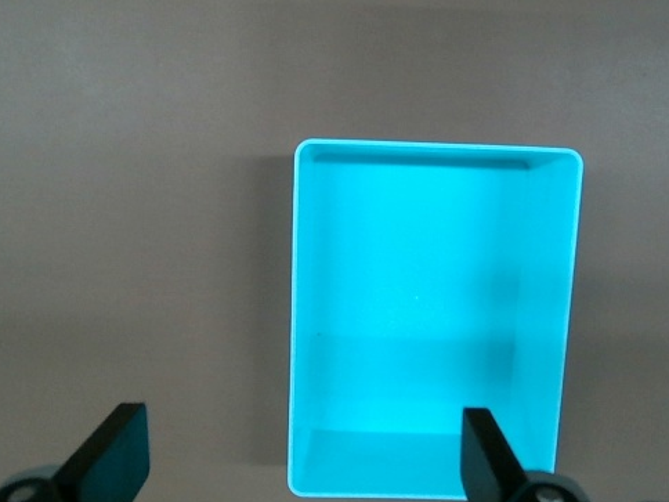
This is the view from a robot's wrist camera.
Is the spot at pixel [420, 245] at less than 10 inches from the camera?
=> No.
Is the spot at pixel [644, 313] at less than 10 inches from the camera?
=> No.
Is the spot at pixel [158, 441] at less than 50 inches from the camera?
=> Yes.
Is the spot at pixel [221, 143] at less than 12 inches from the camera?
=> No.
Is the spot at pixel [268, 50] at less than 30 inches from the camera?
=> Yes.
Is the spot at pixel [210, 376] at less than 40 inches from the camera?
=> Yes.
